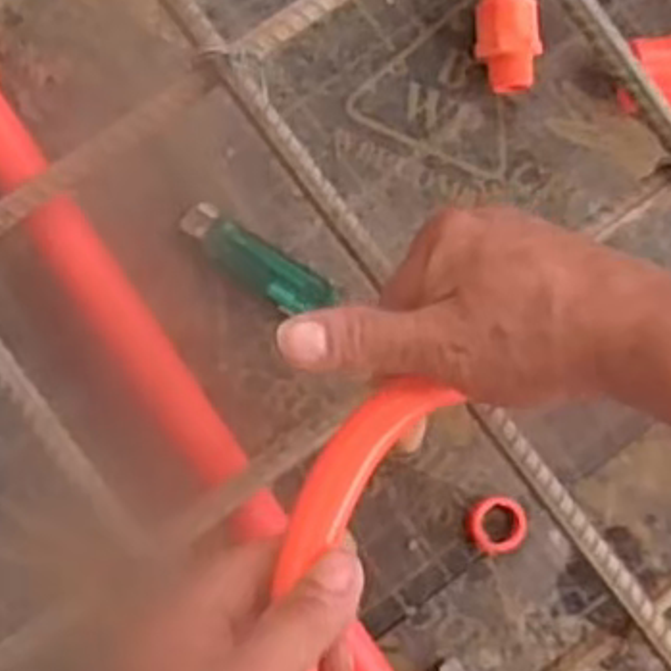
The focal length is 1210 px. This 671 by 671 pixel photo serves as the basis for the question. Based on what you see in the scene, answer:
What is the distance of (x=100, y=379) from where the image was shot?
564 millimetres

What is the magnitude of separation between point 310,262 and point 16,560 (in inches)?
7.67

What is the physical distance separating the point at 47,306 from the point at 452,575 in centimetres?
23.0

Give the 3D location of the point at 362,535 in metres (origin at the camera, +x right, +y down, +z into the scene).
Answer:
(0.013, 0.094, 0.573)

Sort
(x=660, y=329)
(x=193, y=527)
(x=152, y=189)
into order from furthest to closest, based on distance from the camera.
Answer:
(x=152, y=189), (x=193, y=527), (x=660, y=329)

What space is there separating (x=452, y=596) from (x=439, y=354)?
0.641ft

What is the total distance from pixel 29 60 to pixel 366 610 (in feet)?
0.995

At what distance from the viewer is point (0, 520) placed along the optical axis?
552 mm

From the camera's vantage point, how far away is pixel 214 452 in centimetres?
53.3

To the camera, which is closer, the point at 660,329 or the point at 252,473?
the point at 660,329

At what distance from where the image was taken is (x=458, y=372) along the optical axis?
1.378ft

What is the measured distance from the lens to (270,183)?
22.48 inches

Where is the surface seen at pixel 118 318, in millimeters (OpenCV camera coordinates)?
(-96, -8, 529)

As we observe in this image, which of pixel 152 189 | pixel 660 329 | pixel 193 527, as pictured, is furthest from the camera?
pixel 152 189

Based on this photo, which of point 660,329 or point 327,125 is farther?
point 327,125

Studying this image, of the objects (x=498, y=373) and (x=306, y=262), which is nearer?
(x=498, y=373)

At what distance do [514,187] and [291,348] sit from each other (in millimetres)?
209

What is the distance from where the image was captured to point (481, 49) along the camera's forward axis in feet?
1.861

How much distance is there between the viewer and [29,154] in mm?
524

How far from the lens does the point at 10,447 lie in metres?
0.554

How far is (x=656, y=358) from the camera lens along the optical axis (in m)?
0.387

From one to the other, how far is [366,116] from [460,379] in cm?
20.1

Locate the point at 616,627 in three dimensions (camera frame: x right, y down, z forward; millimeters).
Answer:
(120, 125, 522)
